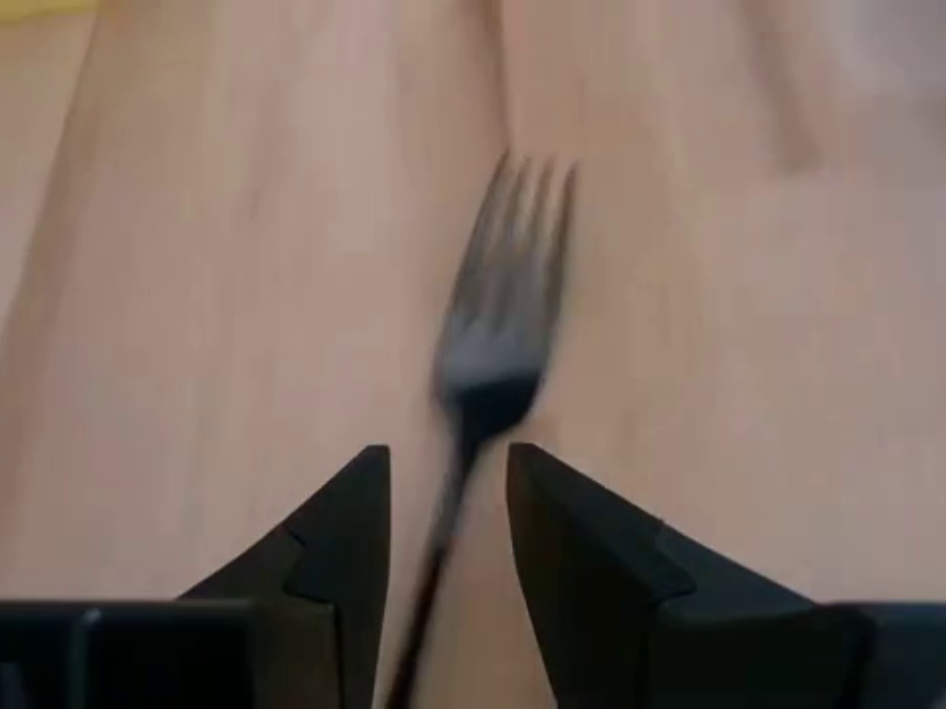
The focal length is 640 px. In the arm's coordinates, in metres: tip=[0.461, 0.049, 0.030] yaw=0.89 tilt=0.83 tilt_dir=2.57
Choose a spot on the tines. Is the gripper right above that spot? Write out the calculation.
Tines: at (517, 207)
Going straight down, the gripper lands at: (461, 514)
Offset right in the image ~ 0.018 m
Offset up in the image ~ 0.081 m
Image right, in the arm's axes = (cos(yaw), sin(yaw)) = (cos(0.89), sin(0.89)) = (0.629, 0.777)
Image up, in the arm's axes = (-sin(yaw), cos(yaw)) = (-0.777, 0.629)
Move = offset right * image right + offset up * image up = 0.018 * (0.629, 0.777) + 0.081 * (-0.777, 0.629) = (-0.052, 0.065) m
New position = tip + move = (0.461, 0.049) + (-0.052, 0.065) = (0.409, 0.114) m
Distance to move = sqrt((-0.052)**2 + 0.065**2) = 0.083 m
Lined up (within 0.02 m)? 0.083 >= 0.02, so no
